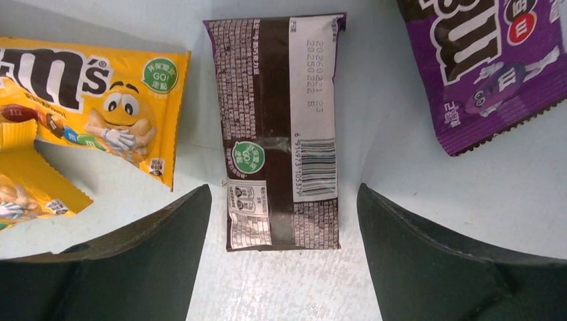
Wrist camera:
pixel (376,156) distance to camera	6 in
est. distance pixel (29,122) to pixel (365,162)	7 in
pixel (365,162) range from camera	6 in
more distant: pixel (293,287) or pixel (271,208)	Pixel (293,287)
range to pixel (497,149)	6 in
